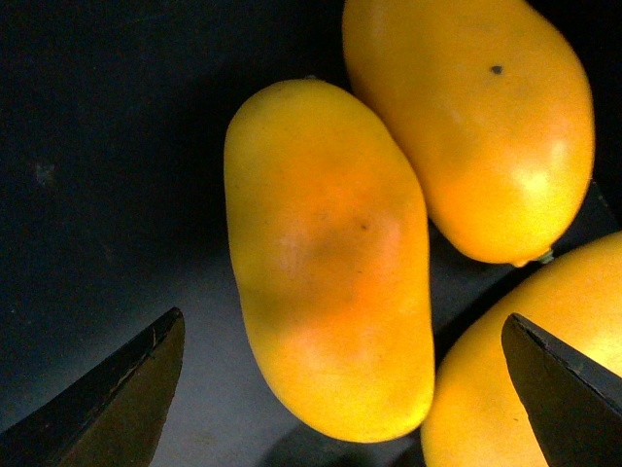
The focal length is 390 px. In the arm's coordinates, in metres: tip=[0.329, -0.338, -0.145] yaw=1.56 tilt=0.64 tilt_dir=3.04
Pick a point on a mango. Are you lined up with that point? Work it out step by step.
Mango: pixel (330, 264)
Going straight down, the gripper lands at: (340, 324)
Offset right in the image ≈ -0.002 m
Offset up in the image ≈ 0.016 m
Image right, in the arm's axes = (cos(yaw), sin(yaw)) = (cos(1.56), sin(1.56)) = (0.011, 1.000)
Image up, in the arm's axes = (-sin(yaw), cos(yaw)) = (-1.000, 0.011)
Move = offset right × image right + offset up × image up = -0.002 × (0.011, 1.000) + 0.016 × (-1.000, 0.011) = (-0.016, -0.002) m
New position = tip + move = (0.329, -0.338) + (-0.016, -0.002) = (0.313, -0.340) m
Distance to move = √((-0.016)² + (-0.002)²) = 0.016 m
Lined up (within 0.02 m)? 0.016 < 0.02, so yes
